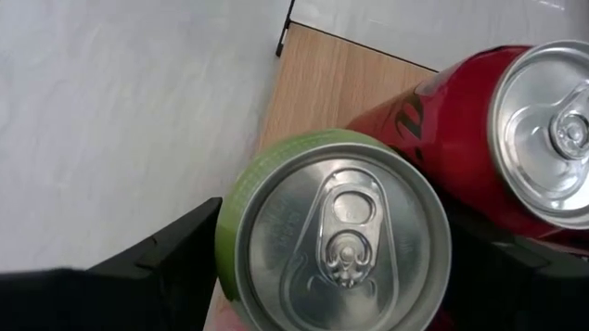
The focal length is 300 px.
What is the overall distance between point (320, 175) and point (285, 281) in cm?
2.9

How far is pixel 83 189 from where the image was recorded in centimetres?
21.5

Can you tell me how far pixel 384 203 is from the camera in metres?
0.082

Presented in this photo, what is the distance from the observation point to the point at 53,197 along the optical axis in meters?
0.212

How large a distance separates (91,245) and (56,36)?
0.153 m

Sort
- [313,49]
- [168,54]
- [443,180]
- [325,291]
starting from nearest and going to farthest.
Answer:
[325,291]
[443,180]
[313,49]
[168,54]

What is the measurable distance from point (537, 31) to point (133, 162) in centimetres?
38.4

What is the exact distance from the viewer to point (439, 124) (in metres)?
0.097

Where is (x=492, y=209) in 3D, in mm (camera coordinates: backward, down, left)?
(-91, 13, -60)

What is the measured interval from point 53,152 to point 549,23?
449 millimetres

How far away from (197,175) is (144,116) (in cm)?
5.9

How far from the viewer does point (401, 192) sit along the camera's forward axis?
83mm

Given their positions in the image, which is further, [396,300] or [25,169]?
[25,169]

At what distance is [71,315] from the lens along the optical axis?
0.041 meters

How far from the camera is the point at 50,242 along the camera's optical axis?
211mm

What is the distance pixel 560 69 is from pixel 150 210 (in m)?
0.240

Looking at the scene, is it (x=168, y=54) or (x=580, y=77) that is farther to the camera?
(x=168, y=54)

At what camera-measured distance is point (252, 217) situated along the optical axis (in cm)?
7.8

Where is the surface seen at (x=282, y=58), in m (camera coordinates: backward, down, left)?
(-0.196, -0.070, 0.008)

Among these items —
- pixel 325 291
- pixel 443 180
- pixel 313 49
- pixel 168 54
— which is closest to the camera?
pixel 325 291

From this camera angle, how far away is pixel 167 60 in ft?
0.750

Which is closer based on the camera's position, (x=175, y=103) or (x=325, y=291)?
(x=325, y=291)

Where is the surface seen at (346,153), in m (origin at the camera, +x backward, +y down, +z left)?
(-0.081, -0.003, -0.014)
